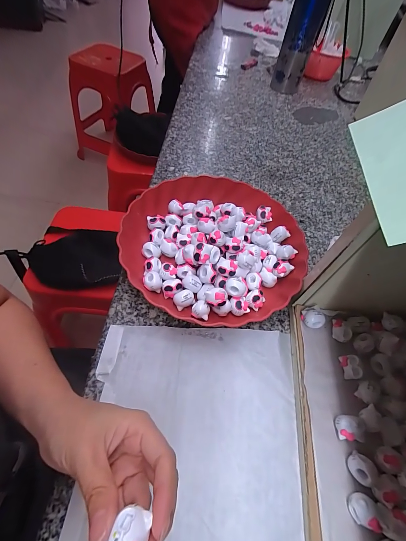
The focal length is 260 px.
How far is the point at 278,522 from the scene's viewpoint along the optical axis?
0.225 metres

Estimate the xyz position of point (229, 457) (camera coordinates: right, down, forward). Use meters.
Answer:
(0.025, 0.180, 0.246)

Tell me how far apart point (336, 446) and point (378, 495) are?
0.045m

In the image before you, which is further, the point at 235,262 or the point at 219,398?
the point at 235,262

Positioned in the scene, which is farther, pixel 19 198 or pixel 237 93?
pixel 19 198

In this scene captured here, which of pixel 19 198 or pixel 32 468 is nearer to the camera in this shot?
pixel 32 468

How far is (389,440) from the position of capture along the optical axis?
0.252 m

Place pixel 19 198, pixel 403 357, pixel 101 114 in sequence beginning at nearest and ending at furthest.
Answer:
pixel 403 357
pixel 19 198
pixel 101 114

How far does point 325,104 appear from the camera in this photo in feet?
2.852

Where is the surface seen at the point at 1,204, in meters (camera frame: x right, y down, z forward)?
(-1.176, -0.385, 1.559)

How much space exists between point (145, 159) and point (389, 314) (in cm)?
87.4

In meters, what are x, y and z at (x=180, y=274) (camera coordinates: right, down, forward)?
(-0.029, 0.006, 0.341)

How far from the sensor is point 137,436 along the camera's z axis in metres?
0.183

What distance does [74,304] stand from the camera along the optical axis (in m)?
0.647

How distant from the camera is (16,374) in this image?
23.7 centimetres

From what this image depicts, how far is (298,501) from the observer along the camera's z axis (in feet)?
0.769

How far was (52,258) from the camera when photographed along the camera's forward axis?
2.072 ft

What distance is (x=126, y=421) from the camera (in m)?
0.190

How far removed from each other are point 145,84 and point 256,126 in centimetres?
166.2

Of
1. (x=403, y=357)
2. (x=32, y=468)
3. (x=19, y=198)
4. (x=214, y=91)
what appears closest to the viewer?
(x=32, y=468)

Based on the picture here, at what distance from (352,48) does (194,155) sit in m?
1.077

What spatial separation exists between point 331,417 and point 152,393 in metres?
0.189

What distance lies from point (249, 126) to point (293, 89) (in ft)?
1.200
